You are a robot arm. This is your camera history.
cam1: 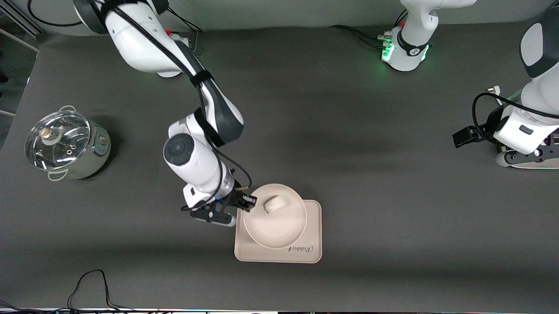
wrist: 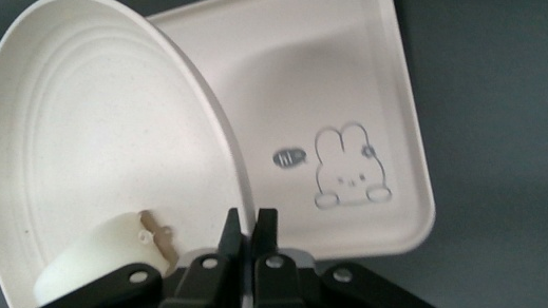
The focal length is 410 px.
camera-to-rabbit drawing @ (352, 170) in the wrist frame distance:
32.2 centimetres
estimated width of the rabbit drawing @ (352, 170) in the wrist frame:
5.0 centimetres
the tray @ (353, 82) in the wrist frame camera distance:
32.1 centimetres
